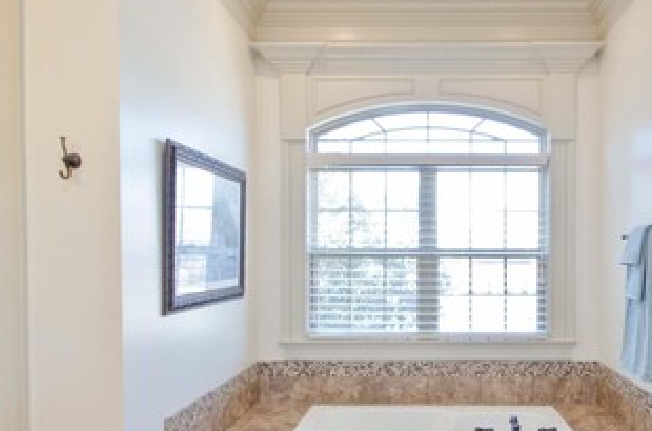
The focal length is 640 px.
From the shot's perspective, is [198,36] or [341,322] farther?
[341,322]

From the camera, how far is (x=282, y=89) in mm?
3845

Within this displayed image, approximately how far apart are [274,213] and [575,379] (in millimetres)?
1998

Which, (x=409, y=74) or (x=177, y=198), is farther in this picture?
(x=409, y=74)

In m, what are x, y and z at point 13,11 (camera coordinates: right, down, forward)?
(-1.01, -0.67, 2.35)

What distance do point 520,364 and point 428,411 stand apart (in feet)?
1.98

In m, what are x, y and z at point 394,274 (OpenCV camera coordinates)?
(0.42, 0.35, 3.78)

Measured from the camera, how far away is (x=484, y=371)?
357 centimetres

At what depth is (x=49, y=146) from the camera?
231 centimetres

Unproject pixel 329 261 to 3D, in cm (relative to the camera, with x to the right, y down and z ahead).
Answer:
(3, 28, 384)

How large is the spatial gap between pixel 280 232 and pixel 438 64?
4.39ft

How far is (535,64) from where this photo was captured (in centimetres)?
360

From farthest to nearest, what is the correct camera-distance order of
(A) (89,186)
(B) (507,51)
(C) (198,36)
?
(B) (507,51)
(C) (198,36)
(A) (89,186)

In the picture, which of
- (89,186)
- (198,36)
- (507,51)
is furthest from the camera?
(507,51)

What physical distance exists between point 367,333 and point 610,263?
4.75ft

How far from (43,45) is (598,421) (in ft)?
9.64

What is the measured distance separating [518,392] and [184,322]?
76.4 inches

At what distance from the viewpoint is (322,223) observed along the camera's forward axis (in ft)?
12.6

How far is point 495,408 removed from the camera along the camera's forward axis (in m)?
3.40

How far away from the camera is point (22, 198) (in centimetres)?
232

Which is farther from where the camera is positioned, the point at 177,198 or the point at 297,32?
the point at 297,32

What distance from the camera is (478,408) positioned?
11.3 feet

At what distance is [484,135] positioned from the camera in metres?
3.73
